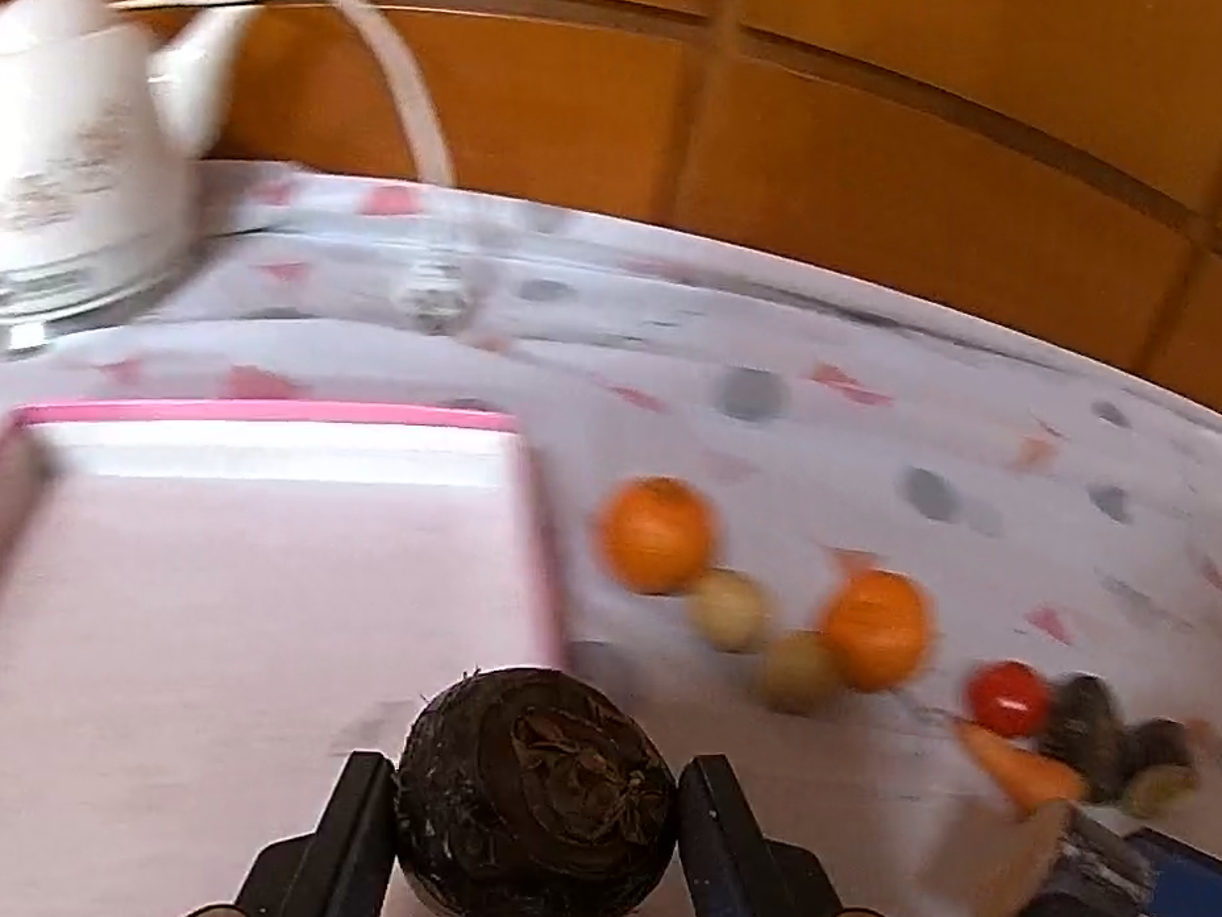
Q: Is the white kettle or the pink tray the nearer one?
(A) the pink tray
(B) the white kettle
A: (A) the pink tray
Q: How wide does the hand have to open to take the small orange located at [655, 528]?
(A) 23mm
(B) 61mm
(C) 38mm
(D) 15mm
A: (C) 38mm
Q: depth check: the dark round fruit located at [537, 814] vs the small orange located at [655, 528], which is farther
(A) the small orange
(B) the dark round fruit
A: (A) the small orange
